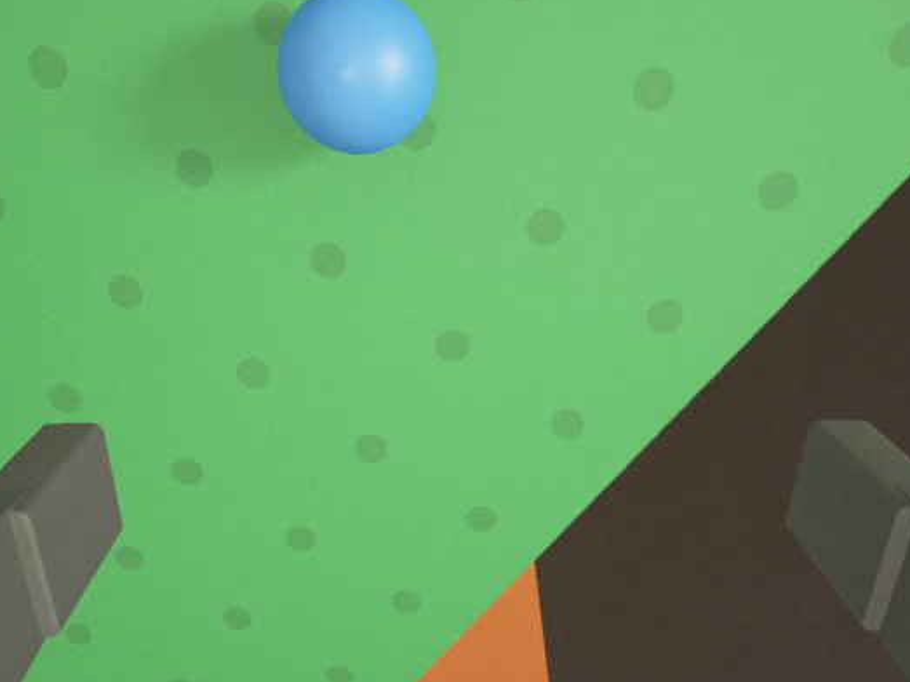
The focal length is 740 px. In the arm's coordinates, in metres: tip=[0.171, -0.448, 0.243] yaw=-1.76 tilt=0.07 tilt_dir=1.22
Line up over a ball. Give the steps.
Ball: pixel (355, 68)
Where the gripper would land: (466, 240)
Gap right in the picture ≈ -0.030 m
Gap up in the picture ≈ 0.054 m
Picture right, in the arm's axes = (cos(yaw), sin(yaw)) = (cos(-1.76), sin(-1.76)) = (-0.188, -0.982)
Picture up, in the arm's axes = (-sin(yaw), cos(yaw)) = (0.982, -0.188)
Move = gap right × picture right + gap up × picture up = -0.030 × (-0.188, -0.982) + 0.054 × (0.982, -0.188) = (0.059, 0.019) m
New position = tip + move = (0.171, -0.448) + (0.059, 0.019) = (0.230, -0.429) m
Length of the move = √(0.059² + 0.019²) = 0.062 m
Lined up to begin with (within 0.02 m)? 0.062 ≥ 0.02, so no
